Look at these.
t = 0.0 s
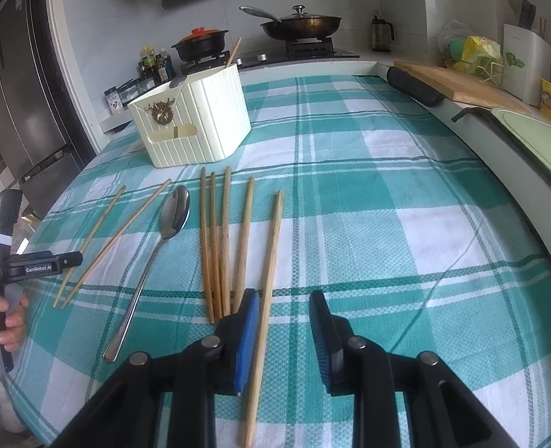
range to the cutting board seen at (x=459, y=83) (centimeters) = 29.8
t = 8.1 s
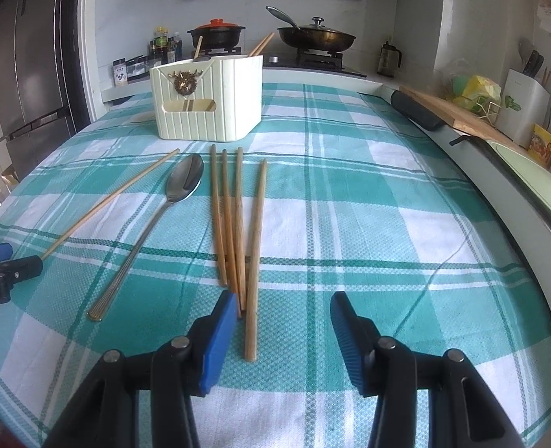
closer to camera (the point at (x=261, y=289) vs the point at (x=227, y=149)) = point at (x=261, y=289)
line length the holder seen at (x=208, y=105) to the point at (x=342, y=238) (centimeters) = 26.3
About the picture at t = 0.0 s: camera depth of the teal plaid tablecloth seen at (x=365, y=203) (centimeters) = 22.8
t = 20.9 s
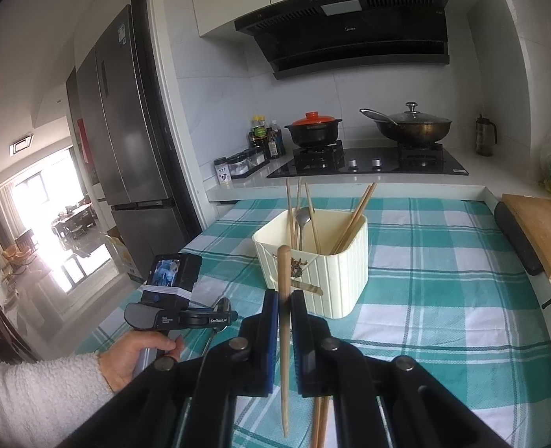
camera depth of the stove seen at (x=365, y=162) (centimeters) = 88.0
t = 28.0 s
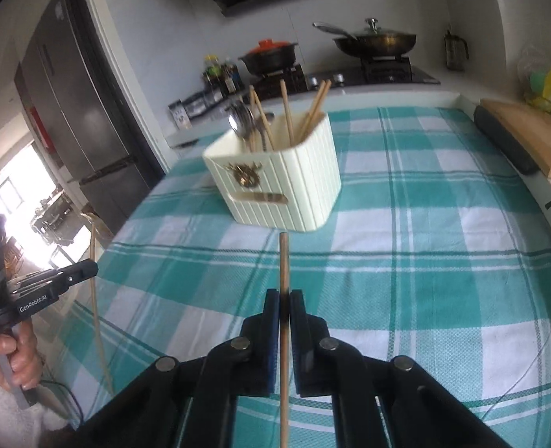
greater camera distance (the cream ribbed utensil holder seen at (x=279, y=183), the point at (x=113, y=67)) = point at (x=113, y=67)
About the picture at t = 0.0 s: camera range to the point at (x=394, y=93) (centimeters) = 47.1
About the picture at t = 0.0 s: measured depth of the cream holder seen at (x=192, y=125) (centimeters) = 30.0
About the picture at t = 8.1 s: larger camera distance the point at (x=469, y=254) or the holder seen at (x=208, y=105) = holder seen at (x=208, y=105)
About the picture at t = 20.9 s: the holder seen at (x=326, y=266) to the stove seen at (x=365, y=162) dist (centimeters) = 70.7
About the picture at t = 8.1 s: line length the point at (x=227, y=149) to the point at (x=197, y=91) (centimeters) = 9.8
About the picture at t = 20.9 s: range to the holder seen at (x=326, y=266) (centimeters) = 30.7
